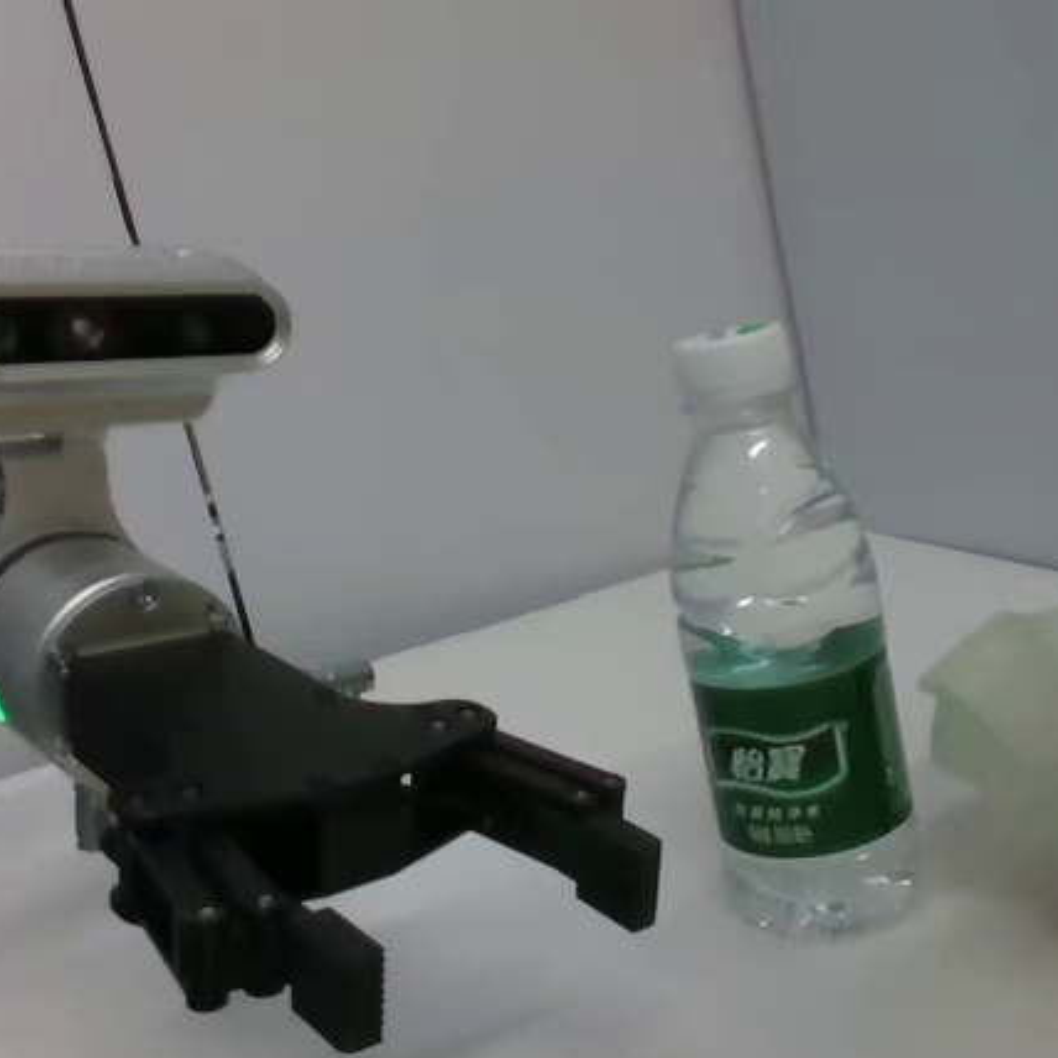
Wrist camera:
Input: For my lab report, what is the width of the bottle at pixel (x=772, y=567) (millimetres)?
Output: It's about 58 millimetres across.
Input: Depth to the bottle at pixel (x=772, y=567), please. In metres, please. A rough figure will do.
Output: I'd estimate 0.41 metres.
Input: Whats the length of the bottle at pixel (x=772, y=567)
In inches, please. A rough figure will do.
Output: 7 inches end to end.
